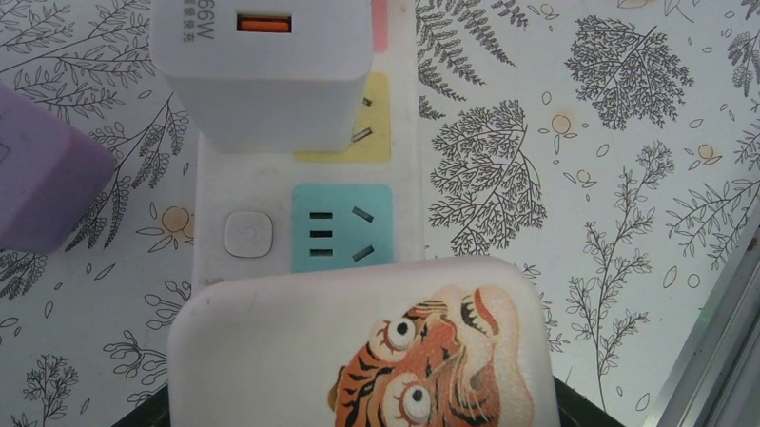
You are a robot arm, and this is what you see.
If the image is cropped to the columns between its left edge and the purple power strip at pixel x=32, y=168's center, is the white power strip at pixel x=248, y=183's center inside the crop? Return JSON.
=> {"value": "no"}
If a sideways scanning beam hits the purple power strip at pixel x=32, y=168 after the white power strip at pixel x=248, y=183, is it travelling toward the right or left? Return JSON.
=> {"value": "left"}
